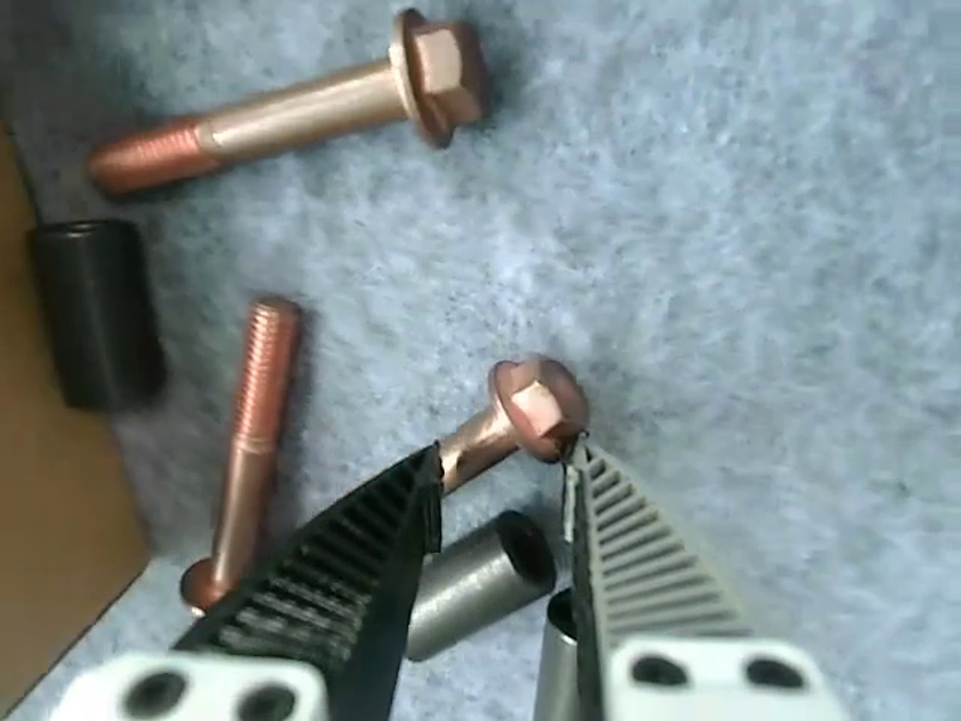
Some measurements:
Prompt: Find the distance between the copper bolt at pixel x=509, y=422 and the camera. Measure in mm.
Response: 121 mm

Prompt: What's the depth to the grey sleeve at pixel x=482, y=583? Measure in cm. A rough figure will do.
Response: 13 cm

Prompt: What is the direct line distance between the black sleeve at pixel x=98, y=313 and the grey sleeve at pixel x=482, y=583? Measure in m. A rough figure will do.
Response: 0.09 m

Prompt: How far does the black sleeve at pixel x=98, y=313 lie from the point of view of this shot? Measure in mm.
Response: 127 mm

